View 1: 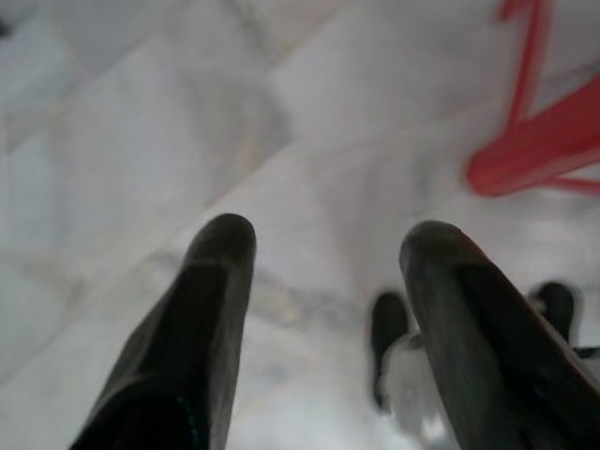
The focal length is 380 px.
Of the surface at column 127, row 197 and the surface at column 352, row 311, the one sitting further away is the surface at column 127, row 197.
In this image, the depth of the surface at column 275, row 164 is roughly 26.1 inches.
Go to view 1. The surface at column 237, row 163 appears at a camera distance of 26.8 inches.
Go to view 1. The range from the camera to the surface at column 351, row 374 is 24.8 inches.
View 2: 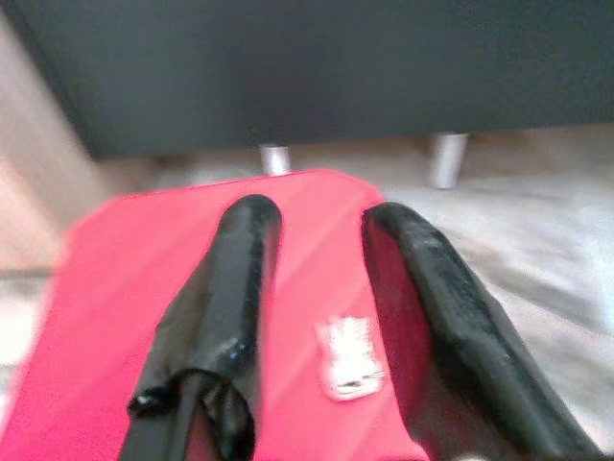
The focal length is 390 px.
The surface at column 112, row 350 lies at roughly 9.1 inches from the camera.
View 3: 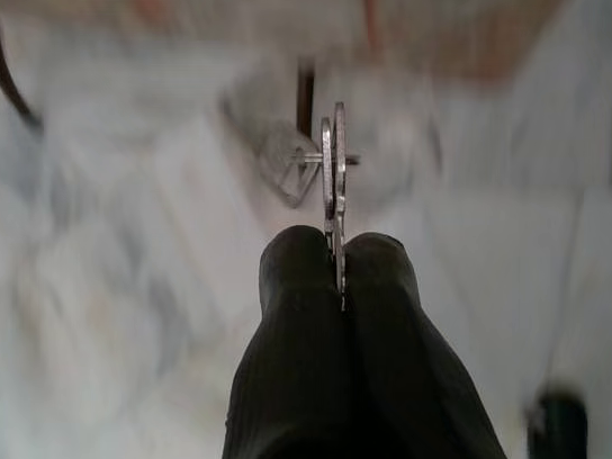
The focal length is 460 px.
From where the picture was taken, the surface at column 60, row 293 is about 28.0 inches away.
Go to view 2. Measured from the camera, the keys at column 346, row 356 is 8.5 inches away.
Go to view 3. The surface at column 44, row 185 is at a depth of 30.2 inches.
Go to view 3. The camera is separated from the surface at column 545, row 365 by 25.0 inches.
